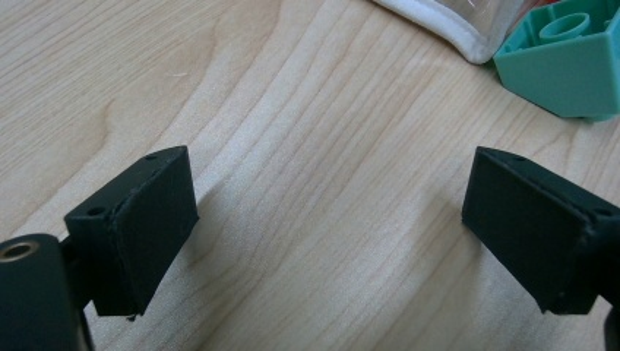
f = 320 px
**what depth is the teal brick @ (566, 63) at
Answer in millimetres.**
approx. 101 millimetres

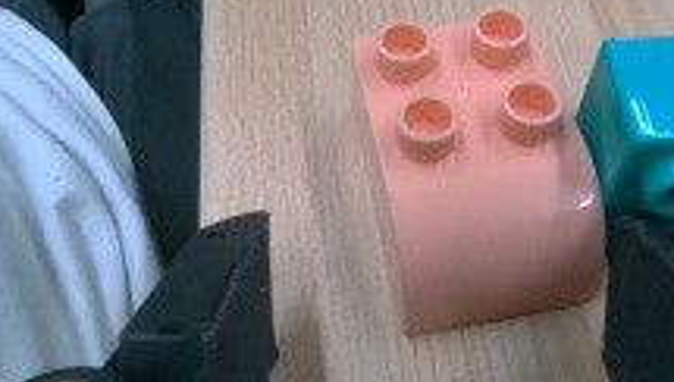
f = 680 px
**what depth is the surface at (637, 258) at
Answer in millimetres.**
approx. 80 millimetres

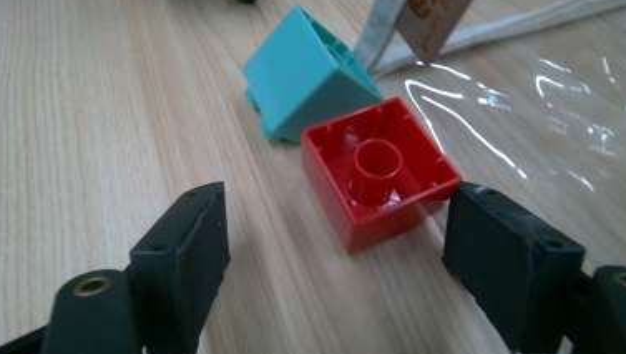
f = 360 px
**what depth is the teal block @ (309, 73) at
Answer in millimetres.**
approx. 105 millimetres

